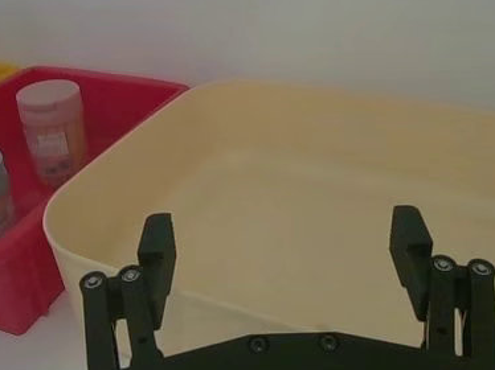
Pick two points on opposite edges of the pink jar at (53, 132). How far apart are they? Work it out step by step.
Real size ≈ 4.3 cm
Endpoints: (27, 137), (83, 127)
Apparent size = √((83 - 27)² + (137 - 127)²) = 57 px
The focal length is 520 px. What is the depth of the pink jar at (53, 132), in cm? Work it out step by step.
Distance = focal length · real size / apparent size = 520 · 4.3 / 57 = 39.2 cm
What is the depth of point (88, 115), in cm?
50.0
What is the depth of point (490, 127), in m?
0.412
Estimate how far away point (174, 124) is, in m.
0.414
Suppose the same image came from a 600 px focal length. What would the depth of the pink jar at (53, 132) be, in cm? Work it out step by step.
Distance = focal length · real size / apparent size = 600 · 4.3 / 57 = 45.3 cm
